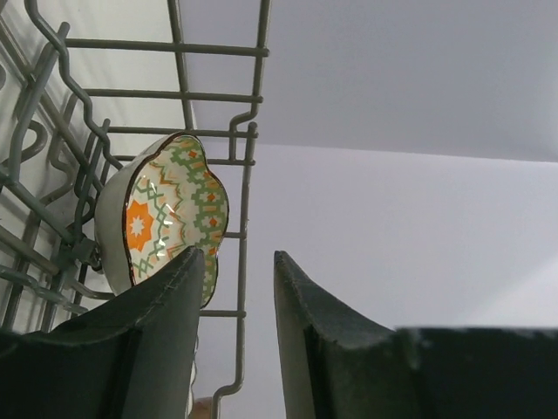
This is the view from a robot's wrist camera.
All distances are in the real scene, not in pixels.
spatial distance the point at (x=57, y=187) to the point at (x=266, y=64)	46.1 centimeters.
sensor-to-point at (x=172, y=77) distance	43.9 centimeters.
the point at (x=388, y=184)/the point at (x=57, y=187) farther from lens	The point at (x=388, y=184).
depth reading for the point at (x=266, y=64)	56.6 centimeters.
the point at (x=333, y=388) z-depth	5.3 centimeters.
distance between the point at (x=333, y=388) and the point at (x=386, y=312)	87.8 centimeters.
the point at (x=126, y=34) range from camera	25.6 centimeters.
